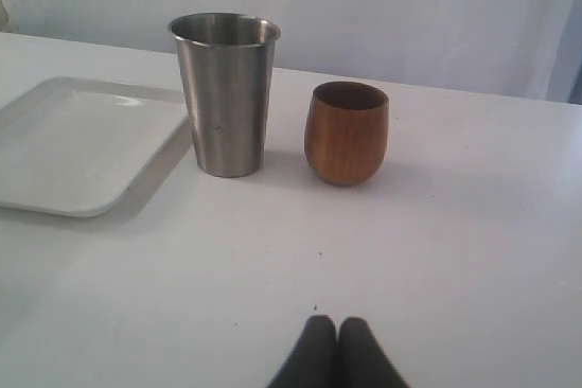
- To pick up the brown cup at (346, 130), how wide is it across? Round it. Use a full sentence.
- In reality, the brown cup at (346, 130) is 8 cm wide.
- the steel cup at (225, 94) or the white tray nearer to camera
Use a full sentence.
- Weighing the steel cup at (225, 94) against the white tray for camera distance, the nearer is the steel cup.
